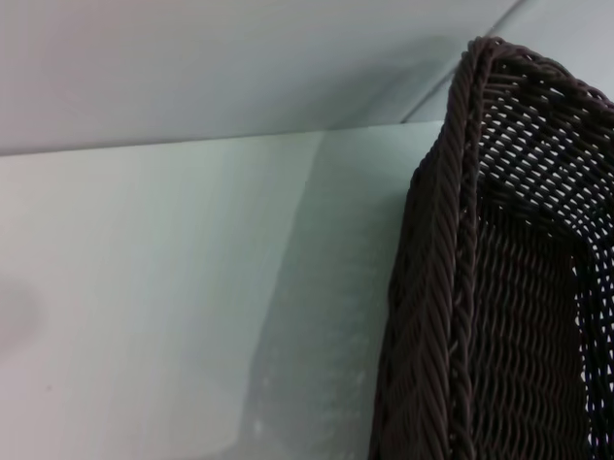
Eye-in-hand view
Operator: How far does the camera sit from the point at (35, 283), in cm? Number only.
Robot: 24.2
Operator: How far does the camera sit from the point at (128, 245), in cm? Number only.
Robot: 27.0
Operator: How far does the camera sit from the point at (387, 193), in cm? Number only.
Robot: 37.9
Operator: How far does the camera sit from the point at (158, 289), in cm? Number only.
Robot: 26.7
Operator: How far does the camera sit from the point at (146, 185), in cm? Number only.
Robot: 29.0
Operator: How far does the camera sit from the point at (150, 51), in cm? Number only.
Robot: 23.8
